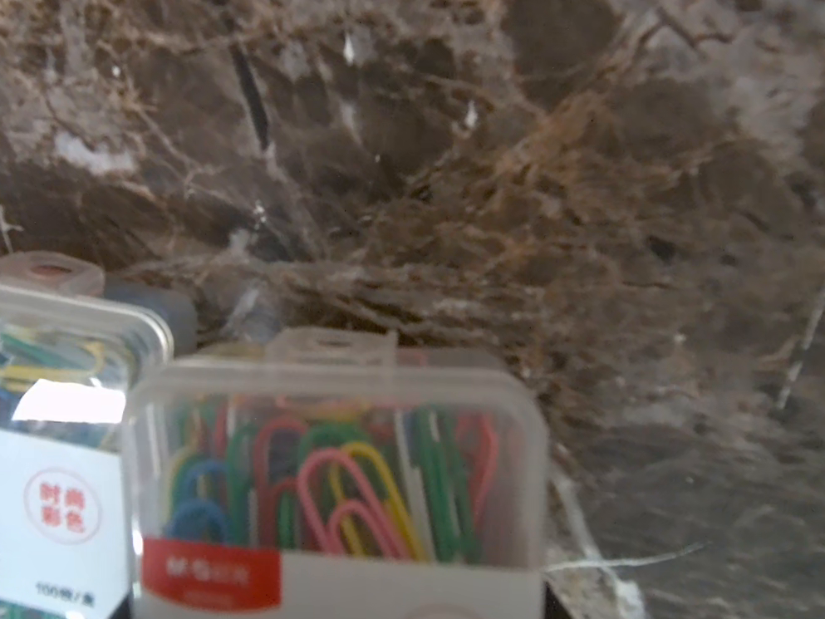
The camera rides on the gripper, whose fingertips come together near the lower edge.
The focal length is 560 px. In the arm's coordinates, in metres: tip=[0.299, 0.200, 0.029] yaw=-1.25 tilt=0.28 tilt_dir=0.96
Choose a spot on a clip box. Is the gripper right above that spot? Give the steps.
Clip box: pixel (336, 513)
Spot straight below the gripper: (355, 523)
Error right in the image ≈ 0.003 m
Error up in the image ≈ 0.033 m
Image right, in the arm's axes = (cos(yaw), sin(yaw)) = (cos(-1.25), sin(-1.25)) = (0.315, -0.949)
Image up, in the arm's axes = (-sin(yaw), cos(yaw)) = (0.949, 0.315)
Move = error right × image right + error up × image up = 0.003 × (0.315, -0.949) + 0.033 × (0.949, 0.315) = (0.032, 0.008) m
Goal = tip + move = (0.299, 0.200) + (0.032, 0.008) = (0.331, 0.208) m
Distance to move = √(0.032² + 0.008²) = 0.033 m
Lined up (within 0.02 m)? 0.033 ≥ 0.02, so no
